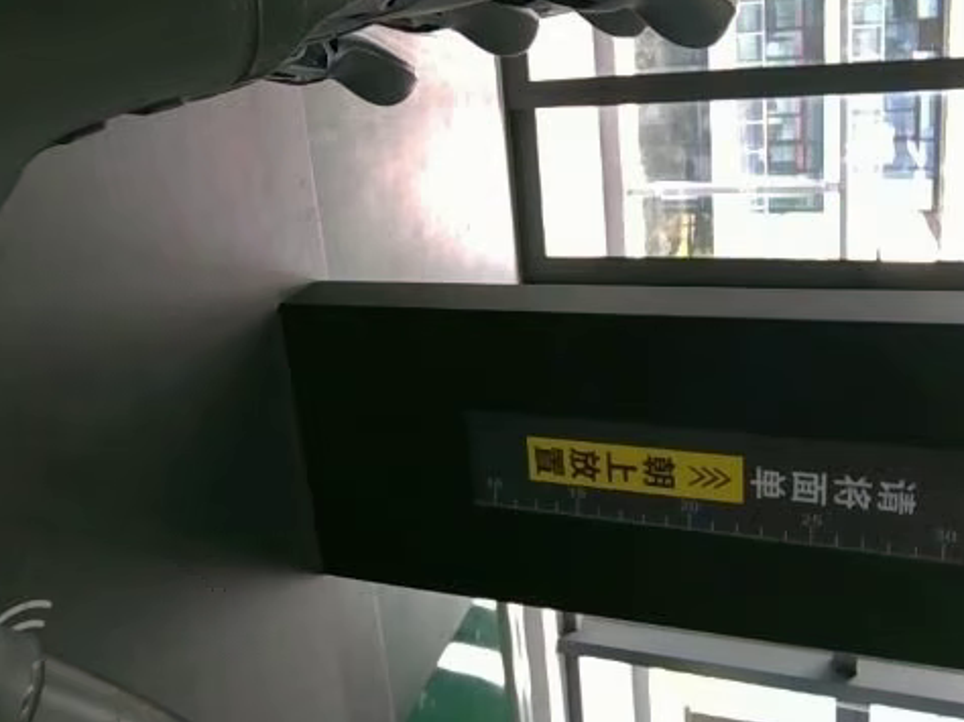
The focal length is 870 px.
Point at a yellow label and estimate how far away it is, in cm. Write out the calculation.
Position in the image: (672, 472)
Edge pixels: (529, 460), (742, 480)
Span in the image = √((742 − 529)² + (480 − 460)²) = 214 px
Physical span ≈ 8.9 cm
Distance from the camera = focal length × physical span / span in the image = 870 × 8.9 / 214 = 36.2 cm
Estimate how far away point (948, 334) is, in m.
0.31
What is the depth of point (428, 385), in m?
0.39
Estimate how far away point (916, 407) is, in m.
0.32
